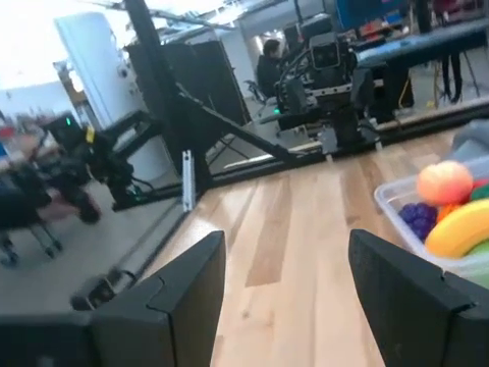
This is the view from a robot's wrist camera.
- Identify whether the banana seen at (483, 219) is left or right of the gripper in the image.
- right
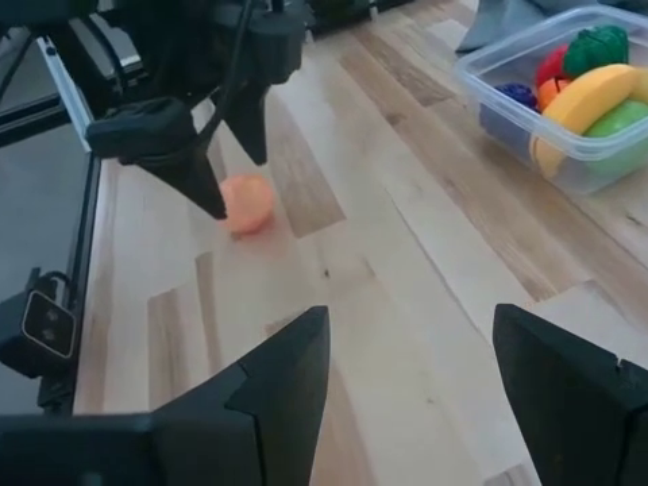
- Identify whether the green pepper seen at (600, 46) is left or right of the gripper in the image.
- right
